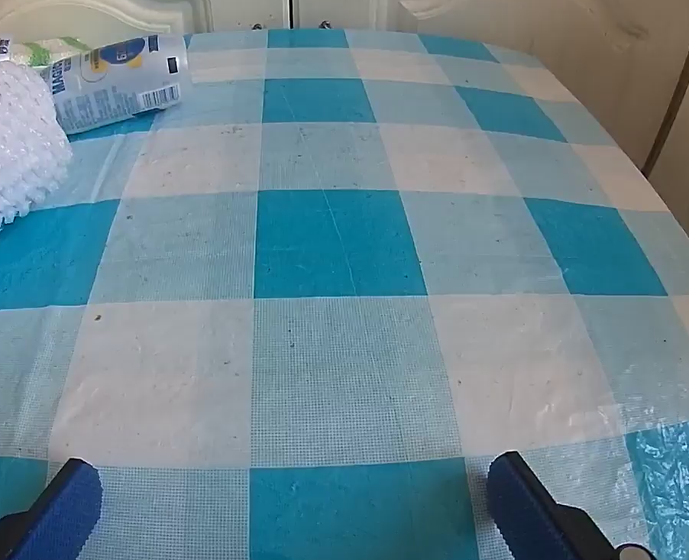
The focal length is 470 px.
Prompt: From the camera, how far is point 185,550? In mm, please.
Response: 93

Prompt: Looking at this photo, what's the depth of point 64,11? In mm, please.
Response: 279

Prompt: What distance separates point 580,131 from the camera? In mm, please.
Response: 254

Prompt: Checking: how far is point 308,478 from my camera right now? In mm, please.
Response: 109

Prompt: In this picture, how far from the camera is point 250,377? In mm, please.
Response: 127

